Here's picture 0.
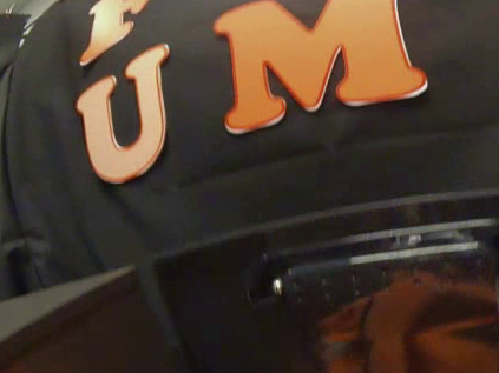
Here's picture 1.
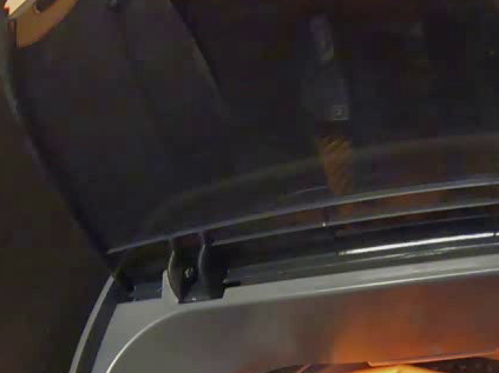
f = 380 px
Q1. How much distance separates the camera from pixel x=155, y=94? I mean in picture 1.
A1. ~9.4 inches

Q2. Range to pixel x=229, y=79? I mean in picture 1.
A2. ~8.6 inches

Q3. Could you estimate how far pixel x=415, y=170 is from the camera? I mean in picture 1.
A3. ~8.0 inches

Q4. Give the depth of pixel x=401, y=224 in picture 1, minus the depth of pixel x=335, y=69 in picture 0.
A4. -17.8 inches

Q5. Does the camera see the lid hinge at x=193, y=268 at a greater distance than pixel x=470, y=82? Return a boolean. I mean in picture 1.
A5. true

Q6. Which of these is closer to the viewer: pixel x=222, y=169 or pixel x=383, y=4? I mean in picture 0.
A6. pixel x=383, y=4

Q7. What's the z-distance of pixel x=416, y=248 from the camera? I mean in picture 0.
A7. ~9.7 inches

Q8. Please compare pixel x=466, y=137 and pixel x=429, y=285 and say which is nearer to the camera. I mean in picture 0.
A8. pixel x=429, y=285

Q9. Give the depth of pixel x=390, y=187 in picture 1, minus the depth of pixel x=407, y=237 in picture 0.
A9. -1.6 inches

